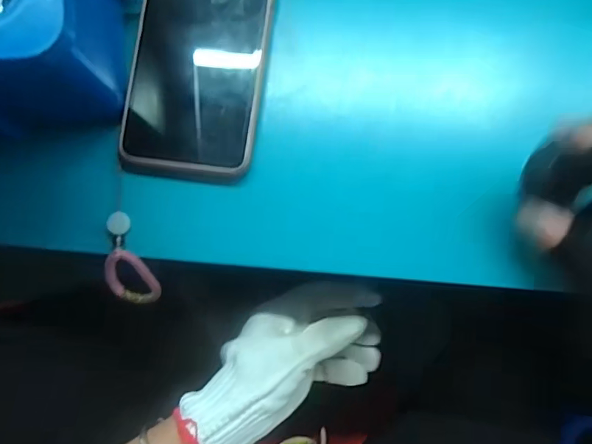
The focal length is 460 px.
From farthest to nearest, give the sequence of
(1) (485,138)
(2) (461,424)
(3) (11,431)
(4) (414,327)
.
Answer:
(4) (414,327)
(2) (461,424)
(3) (11,431)
(1) (485,138)

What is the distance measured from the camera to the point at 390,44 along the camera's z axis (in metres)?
0.293

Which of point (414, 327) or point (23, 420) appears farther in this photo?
point (414, 327)

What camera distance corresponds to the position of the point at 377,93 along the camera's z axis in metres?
0.290

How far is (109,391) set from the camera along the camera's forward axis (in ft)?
1.860

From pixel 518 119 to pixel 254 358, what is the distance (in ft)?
0.736

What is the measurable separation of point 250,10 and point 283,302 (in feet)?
0.639

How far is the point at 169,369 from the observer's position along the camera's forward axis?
2.024 ft

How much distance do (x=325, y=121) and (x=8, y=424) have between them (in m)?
0.452

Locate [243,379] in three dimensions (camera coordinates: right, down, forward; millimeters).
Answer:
(-33, 102, 292)

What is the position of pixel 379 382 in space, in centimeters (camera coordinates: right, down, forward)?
(11.7, 22.2, 61.2)

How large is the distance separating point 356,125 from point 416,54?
59mm

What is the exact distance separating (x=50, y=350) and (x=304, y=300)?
1.063 ft

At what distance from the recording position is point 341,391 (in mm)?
622

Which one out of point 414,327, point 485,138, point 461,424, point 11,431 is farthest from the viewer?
point 414,327

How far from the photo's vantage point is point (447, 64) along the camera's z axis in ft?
0.947

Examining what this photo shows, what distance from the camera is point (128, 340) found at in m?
0.577

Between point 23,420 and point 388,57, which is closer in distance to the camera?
point 388,57

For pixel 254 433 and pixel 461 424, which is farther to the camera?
pixel 461 424

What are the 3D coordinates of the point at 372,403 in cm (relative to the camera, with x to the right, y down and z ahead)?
(10.5, 24.6, 60.1)

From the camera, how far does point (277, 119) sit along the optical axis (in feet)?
0.939

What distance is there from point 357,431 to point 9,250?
1.526 feet

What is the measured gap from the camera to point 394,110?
0.289 m
